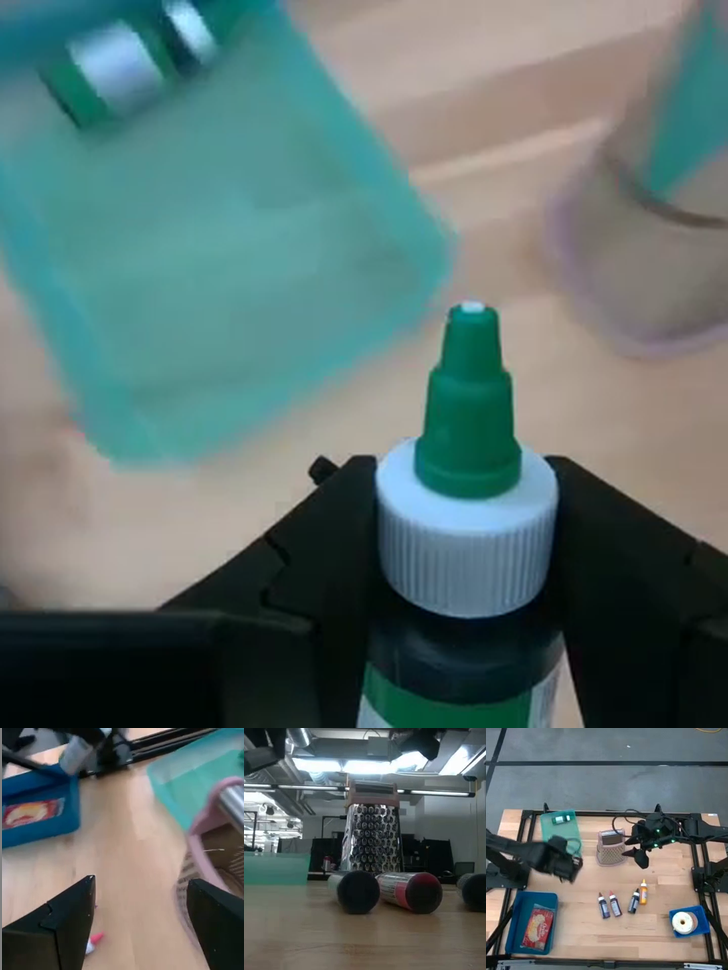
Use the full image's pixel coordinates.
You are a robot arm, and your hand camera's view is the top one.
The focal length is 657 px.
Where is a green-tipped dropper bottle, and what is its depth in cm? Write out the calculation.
Position in the image: (466, 488)
Opposite edges: (381, 511), (553, 524)
Span in the image = sqrt((553 - 381)^2 + (524 - 511)^2) = 172 px
Physical span: about 2.3 cm
Distance from the camera = focal length * physical span / span in the image = 657 * 2.3 / 172 = 8.8 cm
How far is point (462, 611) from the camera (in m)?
0.084
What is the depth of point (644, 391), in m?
0.352
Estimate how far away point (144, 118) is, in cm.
39.4
